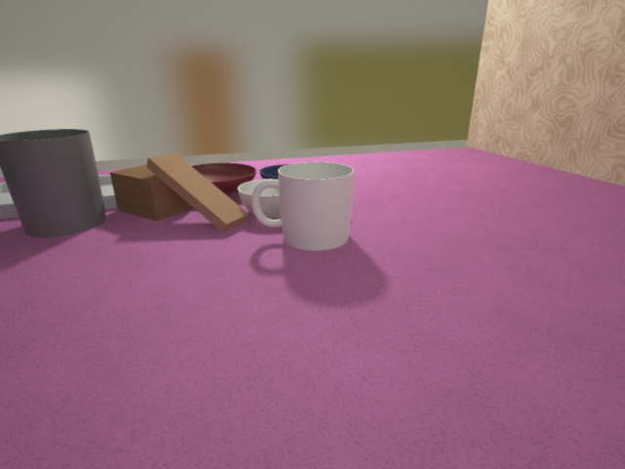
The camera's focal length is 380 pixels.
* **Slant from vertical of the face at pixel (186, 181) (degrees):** 62°
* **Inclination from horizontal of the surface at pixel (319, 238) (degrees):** 85°
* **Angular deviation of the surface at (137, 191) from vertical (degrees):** 0°
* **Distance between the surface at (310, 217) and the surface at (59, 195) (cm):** 33.1 cm
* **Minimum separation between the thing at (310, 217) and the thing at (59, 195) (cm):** 23.5 cm
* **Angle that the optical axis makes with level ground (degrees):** 23°
